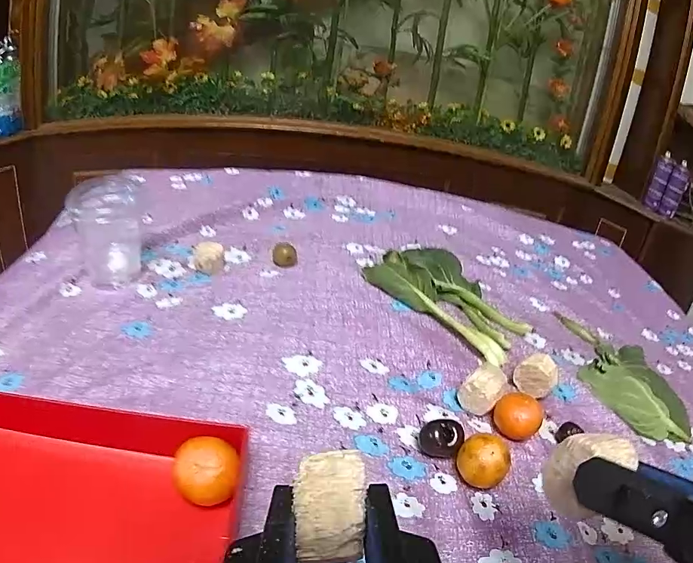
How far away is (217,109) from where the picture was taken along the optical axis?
125.9 centimetres

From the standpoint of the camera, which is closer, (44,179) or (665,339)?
(665,339)

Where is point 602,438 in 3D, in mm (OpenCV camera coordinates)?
(101, 56, 153)

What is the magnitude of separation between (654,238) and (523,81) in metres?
0.673

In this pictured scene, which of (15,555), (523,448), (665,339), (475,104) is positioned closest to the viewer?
(15,555)

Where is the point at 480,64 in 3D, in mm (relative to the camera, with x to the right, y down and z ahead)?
(416, -702, 1313)

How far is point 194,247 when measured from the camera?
0.471m

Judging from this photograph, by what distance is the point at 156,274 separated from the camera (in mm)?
410

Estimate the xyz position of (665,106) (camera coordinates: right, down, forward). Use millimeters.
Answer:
(1119, -691, 1290)

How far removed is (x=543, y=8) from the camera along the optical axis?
47.64 inches

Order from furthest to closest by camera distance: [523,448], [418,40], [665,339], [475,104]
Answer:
[475,104] > [418,40] > [665,339] > [523,448]

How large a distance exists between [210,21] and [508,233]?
3.328 ft

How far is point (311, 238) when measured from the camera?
0.523 metres

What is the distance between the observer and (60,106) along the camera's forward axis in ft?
3.852

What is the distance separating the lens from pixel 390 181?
1365mm

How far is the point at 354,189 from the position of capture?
685 millimetres

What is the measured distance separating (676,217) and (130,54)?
186.7cm

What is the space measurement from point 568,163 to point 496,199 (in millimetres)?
309

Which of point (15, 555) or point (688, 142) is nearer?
point (15, 555)

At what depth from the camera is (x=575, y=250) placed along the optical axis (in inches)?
26.31

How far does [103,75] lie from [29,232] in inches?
21.92

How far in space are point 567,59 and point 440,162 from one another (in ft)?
1.973

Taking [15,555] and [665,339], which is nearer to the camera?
[15,555]
